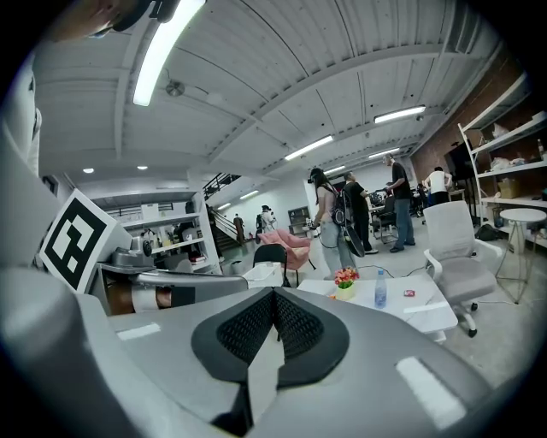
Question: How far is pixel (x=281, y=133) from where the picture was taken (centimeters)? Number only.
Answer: 257.6

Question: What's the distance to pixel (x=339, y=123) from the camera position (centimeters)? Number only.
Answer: 240.1

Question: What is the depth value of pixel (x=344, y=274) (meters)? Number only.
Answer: 0.712

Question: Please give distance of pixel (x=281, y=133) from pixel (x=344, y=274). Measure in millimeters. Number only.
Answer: 2987

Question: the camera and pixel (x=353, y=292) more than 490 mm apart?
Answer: yes

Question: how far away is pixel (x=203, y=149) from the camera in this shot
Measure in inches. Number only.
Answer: 95.2

